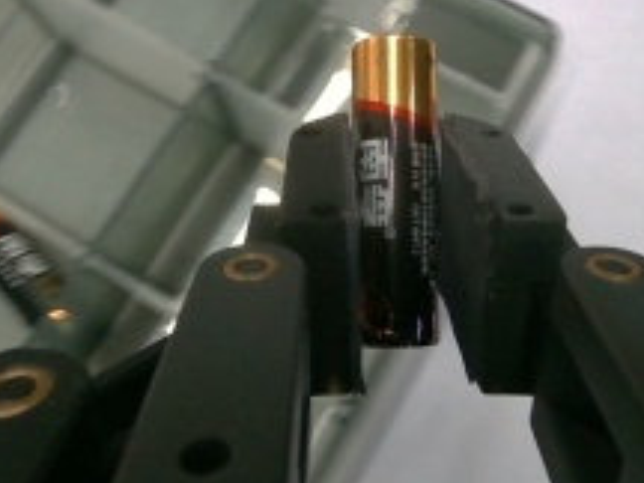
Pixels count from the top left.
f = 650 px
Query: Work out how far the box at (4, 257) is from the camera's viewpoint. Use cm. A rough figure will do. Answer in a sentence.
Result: The distance from the camera to the box at (4, 257) is 17 cm.
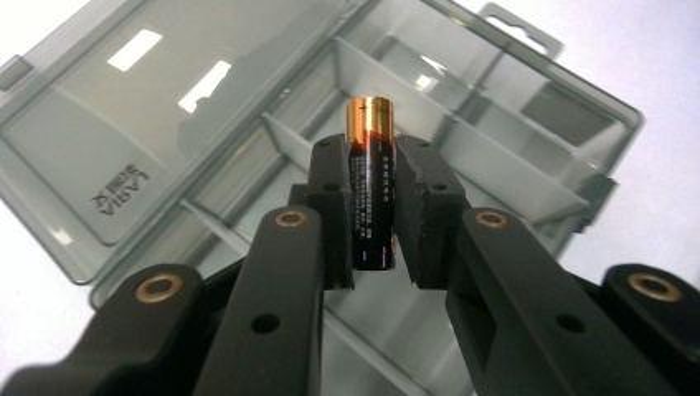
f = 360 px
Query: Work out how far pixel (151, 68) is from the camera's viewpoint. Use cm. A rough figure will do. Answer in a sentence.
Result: The distance from the camera to pixel (151, 68) is 20 cm.
